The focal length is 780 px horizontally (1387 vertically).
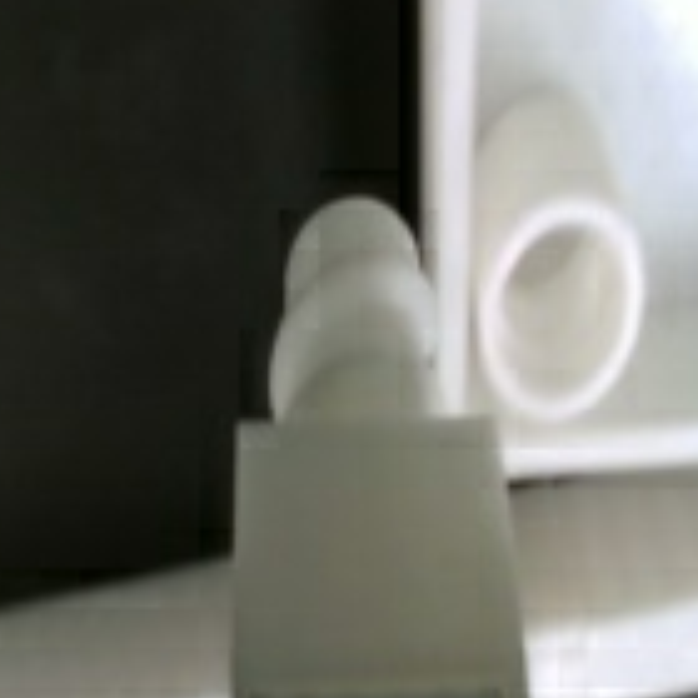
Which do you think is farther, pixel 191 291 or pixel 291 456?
pixel 191 291

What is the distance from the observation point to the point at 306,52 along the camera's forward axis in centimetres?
17.4

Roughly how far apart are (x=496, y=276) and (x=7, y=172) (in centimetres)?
11.3

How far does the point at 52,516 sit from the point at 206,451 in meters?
0.048

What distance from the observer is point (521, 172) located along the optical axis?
162 mm

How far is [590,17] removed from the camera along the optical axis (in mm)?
169

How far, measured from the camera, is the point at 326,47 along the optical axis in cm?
17.4

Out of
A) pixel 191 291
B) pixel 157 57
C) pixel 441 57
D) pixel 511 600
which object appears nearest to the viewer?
pixel 511 600

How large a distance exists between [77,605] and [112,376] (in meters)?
0.050

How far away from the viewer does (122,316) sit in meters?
0.199

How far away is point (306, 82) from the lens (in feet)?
0.581

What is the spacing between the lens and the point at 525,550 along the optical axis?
0.211 metres

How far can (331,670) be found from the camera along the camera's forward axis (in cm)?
7.5

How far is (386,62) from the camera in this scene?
6.91 inches

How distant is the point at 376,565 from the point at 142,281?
0.130 metres

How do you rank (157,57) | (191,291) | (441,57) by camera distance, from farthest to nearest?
(191,291), (157,57), (441,57)

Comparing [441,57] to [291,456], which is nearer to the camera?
[291,456]

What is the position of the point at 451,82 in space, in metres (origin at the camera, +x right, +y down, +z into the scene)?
(0.019, -0.027, 0.146)

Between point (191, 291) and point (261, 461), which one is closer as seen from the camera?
point (261, 461)

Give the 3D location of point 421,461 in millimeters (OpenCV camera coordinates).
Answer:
(8, 7, 84)

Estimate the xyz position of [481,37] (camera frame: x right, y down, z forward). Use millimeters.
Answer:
(28, -37, 170)

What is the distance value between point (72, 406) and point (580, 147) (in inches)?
5.25

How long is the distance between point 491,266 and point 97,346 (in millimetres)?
103
